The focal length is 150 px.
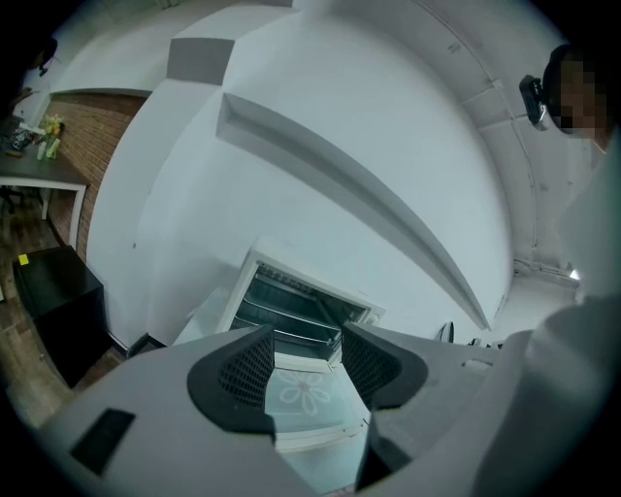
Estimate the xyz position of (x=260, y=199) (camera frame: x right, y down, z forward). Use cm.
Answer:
(-23.0, -23.7, 65.1)

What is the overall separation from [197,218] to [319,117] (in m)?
0.719

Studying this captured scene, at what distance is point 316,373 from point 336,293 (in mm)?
265

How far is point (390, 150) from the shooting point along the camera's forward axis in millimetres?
588

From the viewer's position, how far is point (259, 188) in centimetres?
64.3

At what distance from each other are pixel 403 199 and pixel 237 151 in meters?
0.845

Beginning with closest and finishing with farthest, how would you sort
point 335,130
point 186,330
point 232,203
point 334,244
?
1. point 186,330
2. point 335,130
3. point 232,203
4. point 334,244

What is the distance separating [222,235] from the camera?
0.632 m

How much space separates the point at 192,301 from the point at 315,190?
85.9cm

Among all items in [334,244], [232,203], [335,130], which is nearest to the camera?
[335,130]

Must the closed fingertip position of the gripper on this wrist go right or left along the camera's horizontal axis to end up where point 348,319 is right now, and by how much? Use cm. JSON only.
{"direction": "right", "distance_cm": 11.3}

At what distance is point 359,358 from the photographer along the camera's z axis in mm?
84

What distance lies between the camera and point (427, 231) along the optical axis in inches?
28.42

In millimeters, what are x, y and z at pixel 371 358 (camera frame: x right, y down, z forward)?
(37, 65, 73)

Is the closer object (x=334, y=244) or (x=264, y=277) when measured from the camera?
(x=264, y=277)

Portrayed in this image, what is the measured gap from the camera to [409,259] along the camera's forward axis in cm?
88.0

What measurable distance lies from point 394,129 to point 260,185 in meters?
0.754

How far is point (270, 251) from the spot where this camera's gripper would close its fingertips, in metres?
0.205

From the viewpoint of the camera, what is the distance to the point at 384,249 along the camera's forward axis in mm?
824

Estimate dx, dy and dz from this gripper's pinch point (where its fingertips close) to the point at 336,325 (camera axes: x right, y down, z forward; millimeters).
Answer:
(76, 186, 320)

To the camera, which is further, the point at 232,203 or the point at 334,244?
the point at 334,244

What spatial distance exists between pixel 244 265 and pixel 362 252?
2.209ft

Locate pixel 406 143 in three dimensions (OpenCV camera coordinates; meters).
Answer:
(0.517, -0.574, 0.601)

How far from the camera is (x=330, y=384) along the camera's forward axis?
1.088ft

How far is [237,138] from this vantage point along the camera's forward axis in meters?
0.584

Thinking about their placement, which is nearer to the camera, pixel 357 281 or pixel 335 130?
pixel 335 130

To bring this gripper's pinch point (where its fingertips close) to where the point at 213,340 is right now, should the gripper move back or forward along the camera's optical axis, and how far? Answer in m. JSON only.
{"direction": "back", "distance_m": 0.038}
